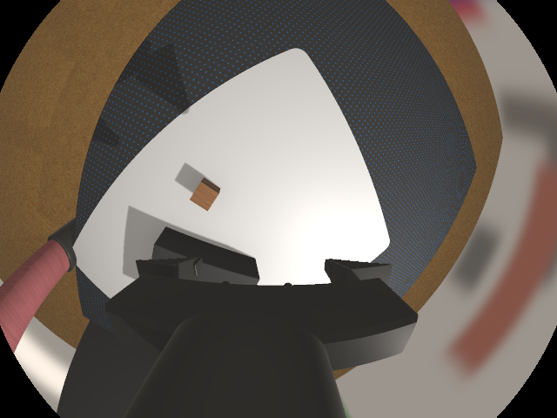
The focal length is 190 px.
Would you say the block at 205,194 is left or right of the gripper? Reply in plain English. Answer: With the gripper as reference, the block at 205,194 sits to the left.
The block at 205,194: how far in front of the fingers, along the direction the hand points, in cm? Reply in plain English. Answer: In the gripper's forward direction, the gap from the tips to the block at 205,194 measures 8.5 centimetres.
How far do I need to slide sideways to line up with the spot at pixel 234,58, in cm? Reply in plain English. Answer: In the left-right direction, the spot at pixel 234,58 is displaced from the claw by 4.5 centimetres to the left.
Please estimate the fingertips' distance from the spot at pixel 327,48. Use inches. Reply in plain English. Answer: From the end effector fingertips to the spot at pixel 327,48 it is 12.3 inches.
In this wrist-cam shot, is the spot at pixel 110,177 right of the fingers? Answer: no
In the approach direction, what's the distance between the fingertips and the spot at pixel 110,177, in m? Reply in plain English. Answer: In the pointing direction, the distance still to close between the jaws and the spot at pixel 110,177 is 0.071 metres.
